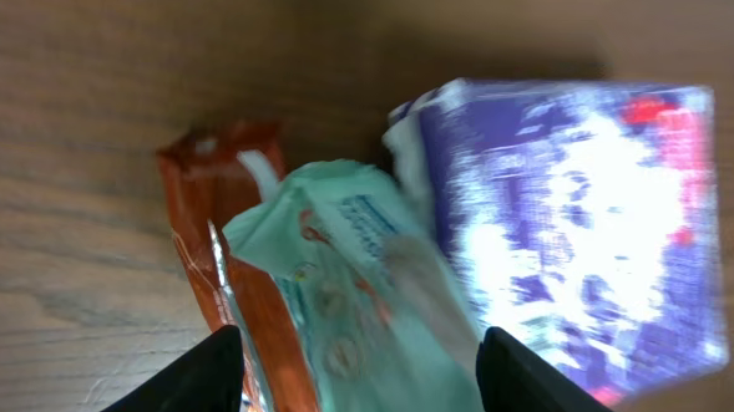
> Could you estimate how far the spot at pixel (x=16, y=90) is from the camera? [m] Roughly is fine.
0.13 m
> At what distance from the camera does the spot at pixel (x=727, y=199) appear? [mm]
255 mm
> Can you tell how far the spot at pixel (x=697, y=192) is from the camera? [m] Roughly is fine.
0.16 m
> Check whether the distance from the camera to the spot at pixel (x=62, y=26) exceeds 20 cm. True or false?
false
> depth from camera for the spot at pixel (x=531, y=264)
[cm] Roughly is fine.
13 cm
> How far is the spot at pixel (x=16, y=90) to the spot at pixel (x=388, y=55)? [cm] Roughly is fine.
14 cm
